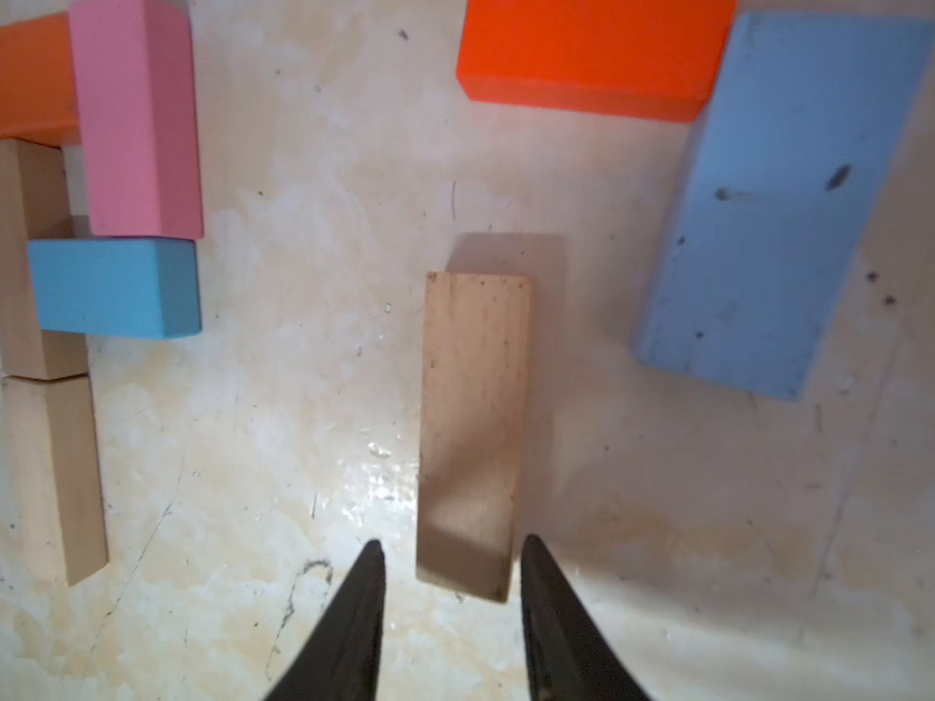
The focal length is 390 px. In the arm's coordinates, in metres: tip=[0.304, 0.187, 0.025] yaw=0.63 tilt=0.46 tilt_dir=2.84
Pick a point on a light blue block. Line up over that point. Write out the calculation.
Light blue block: pixel (798, 129)
Going straight down, the gripper lands at: (451, 559)
Error right in the image ≈ 0.062 m
Error up in the image ≈ 0.087 m
Image right, in the arm's axes = (cos(yaw), sin(yaw)) = (cos(0.63), sin(0.63)) = (0.808, 0.589)
Image up, in the arm's axes = (-sin(yaw), cos(yaw)) = (-0.589, 0.808)
Move = error right · image right + error up · image up = 0.062 · (0.808, 0.589) + 0.087 · (-0.589, 0.808) = (-0.001, 0.107) m
New position = tip + move = (0.304, 0.187) + (-0.001, 0.107) = (0.303, 0.294) m
Length of the move = √((-0.001)² + 0.107²) = 0.107 m
Lined up before the move (within 0.02 m)? 0.107 ≥ 0.02, so no
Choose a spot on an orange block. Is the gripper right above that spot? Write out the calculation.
Orange block: pixel (607, 56)
Going straight down, the gripper lands at: (451, 559)
Error right in the image ≈ 0.032 m
Error up in the image ≈ 0.103 m
Image right, in the arm's axes = (cos(yaw), sin(yaw)) = (cos(0.63), sin(0.63)) = (0.808, 0.589)
Image up, in the arm's axes = (-sin(yaw), cos(yaw)) = (-0.589, 0.808)
Move = error right · image right + error up · image up = 0.032 · (0.808, 0.589) + 0.103 · (-0.589, 0.808) = (-0.035, 0.102) m
New position = tip + move = (0.304, 0.187) + (-0.035, 0.102) = (0.269, 0.289) m
Length of the move = √((-0.035)² + 0.102²) = 0.108 m
Lined up (within 0.02 m)? 0.108 ≥ 0.02, so no
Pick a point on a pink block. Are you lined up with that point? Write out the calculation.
Pink block: pixel (132, 37)
Going straight down, the gripper lands at: (451, 559)
Error right in the image ≈ -0.088 m
Error up in the image ≈ 0.125 m
Image right, in the arm's axes = (cos(yaw), sin(yaw)) = (cos(0.63), sin(0.63)) = (0.808, 0.589)
Image up, in the arm's axes = (-sin(yaw), cos(yaw)) = (-0.589, 0.808)
Move = error right · image right + error up · image up = -0.088 · (0.808, 0.589) + 0.125 · (-0.589, 0.808) = (-0.145, 0.049) m
New position = tip + move = (0.304, 0.187) + (-0.145, 0.049) = (0.159, 0.236) m
Length of the move = √((-0.145)² + 0.049²) = 0.153 m
Lined up (within 0.02 m)? 0.153 ≥ 0.02, so no
